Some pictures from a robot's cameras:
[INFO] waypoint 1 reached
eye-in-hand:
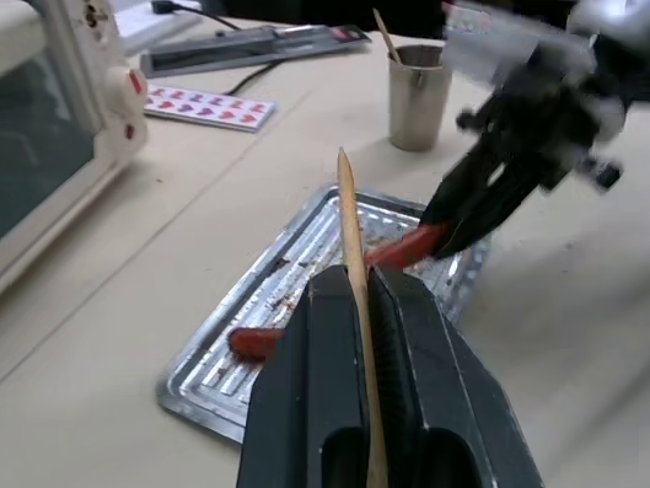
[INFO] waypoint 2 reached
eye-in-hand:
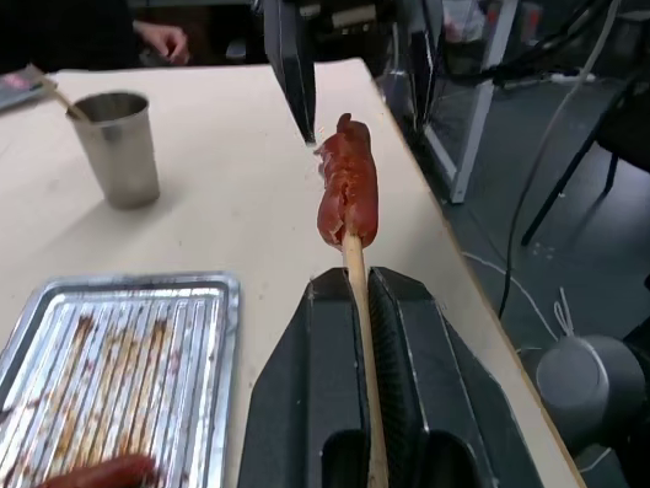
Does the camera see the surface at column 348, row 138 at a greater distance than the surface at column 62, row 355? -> nope
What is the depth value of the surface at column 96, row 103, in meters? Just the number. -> 0.397
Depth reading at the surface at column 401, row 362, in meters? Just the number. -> 0.067
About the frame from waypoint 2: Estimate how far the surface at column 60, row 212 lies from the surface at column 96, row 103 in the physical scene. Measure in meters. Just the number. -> 0.101
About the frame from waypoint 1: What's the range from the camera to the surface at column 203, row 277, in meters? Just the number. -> 0.343
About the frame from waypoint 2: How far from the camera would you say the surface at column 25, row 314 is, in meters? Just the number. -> 0.314
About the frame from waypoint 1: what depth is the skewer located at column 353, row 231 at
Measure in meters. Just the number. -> 0.122
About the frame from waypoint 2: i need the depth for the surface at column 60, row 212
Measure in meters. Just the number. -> 0.419
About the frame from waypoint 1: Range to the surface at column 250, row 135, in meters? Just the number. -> 0.505
